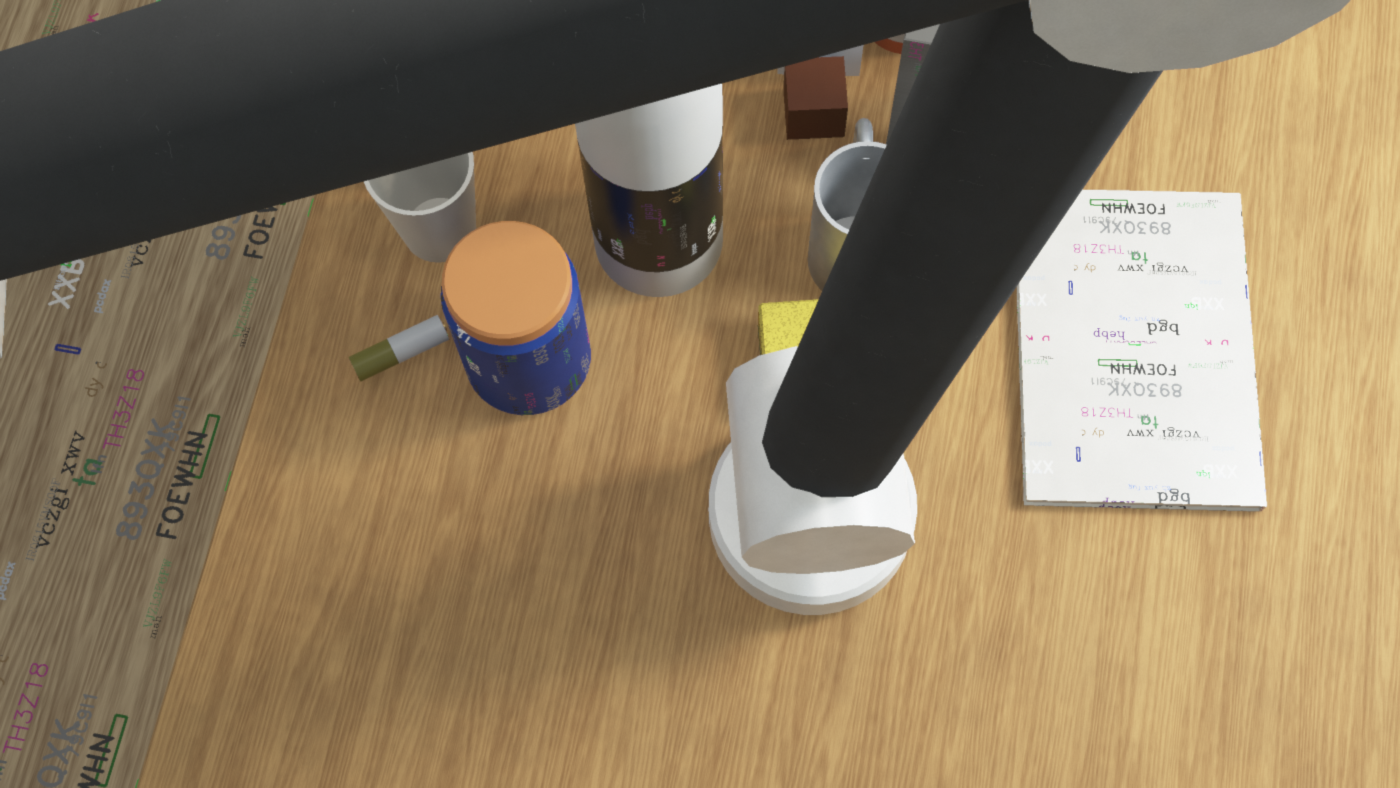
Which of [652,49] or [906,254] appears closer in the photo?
[652,49]

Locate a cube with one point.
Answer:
[815,98]

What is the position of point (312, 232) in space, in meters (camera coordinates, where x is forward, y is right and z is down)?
(1.225, -0.266, -0.111)

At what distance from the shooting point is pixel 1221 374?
1.165m

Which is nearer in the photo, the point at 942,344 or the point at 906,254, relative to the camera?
the point at 906,254

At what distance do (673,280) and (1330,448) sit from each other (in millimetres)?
441

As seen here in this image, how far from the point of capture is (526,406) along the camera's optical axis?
1.154 m

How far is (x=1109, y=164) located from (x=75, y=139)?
81.8 centimetres

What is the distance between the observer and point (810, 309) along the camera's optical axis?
1163mm

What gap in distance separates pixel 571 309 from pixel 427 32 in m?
0.537

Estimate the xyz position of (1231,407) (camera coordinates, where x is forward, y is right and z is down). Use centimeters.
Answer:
(115.7, 34.4, 0.9)

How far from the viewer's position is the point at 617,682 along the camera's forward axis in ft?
3.646

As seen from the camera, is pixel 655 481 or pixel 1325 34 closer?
pixel 655 481

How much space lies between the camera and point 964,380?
1179mm

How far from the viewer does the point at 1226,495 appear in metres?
1.136

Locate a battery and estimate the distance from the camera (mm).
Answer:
(399, 348), 1175 mm

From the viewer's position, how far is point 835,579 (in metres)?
1.097

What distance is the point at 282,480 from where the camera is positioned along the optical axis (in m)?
1.162

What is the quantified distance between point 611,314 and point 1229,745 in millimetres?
480
